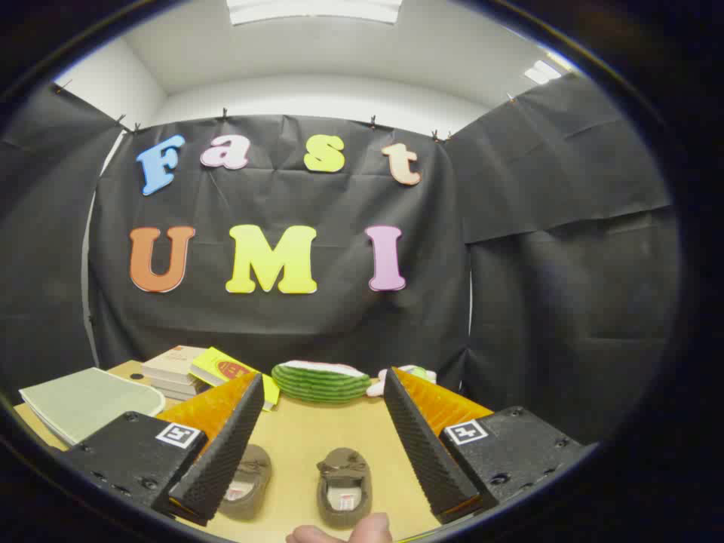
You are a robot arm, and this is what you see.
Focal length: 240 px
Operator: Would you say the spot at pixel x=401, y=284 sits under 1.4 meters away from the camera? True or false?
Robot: True.
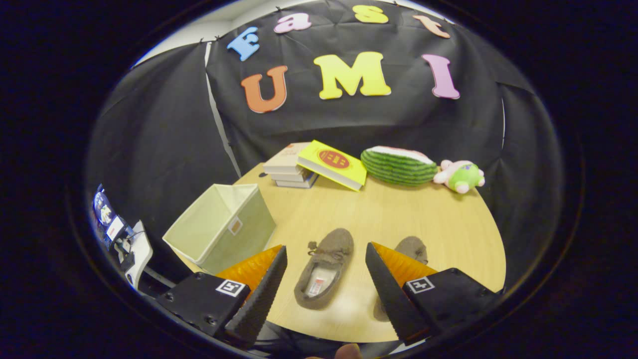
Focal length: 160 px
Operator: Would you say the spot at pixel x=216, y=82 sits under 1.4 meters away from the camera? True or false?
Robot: True.
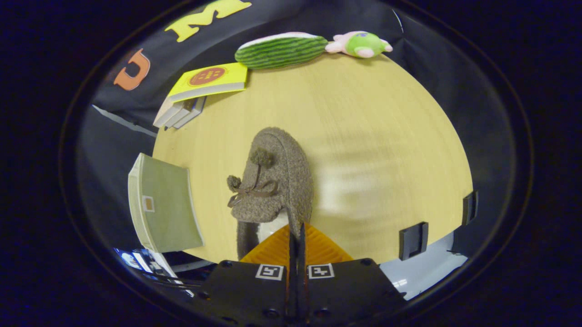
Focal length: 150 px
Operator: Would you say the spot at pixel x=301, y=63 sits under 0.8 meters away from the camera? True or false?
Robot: True.
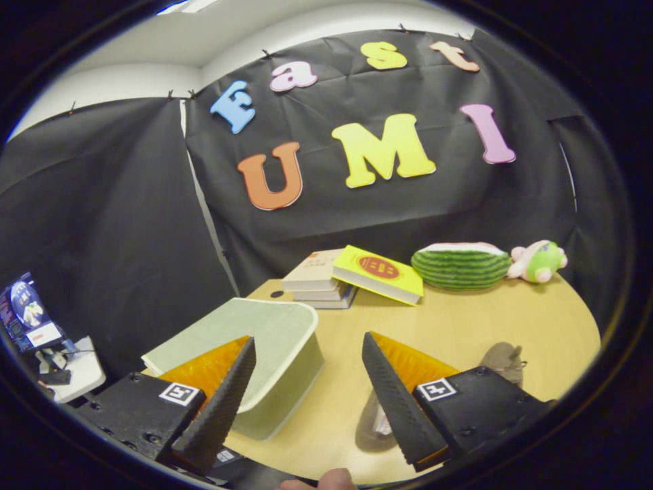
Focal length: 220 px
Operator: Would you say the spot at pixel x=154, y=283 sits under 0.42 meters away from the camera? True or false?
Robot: False.
